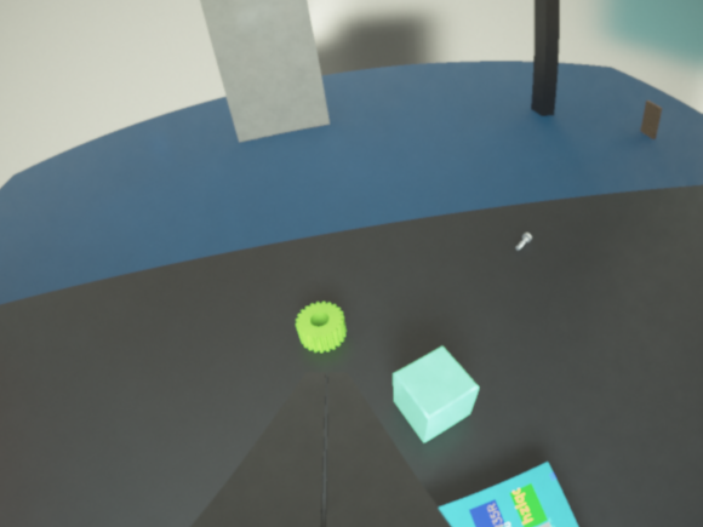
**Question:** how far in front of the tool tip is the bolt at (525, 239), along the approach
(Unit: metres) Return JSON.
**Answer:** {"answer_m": 0.258}

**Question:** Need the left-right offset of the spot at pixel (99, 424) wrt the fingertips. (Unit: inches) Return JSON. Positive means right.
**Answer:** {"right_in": -7.7}

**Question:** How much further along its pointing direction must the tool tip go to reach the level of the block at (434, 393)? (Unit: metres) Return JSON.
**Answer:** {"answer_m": 0.098}

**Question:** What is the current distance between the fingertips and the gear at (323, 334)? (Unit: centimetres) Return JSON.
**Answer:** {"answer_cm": 18.3}

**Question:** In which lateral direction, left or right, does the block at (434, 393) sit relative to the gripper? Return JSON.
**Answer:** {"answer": "right"}

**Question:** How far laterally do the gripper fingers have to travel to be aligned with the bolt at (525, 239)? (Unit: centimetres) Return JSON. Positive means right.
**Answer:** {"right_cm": 20.3}

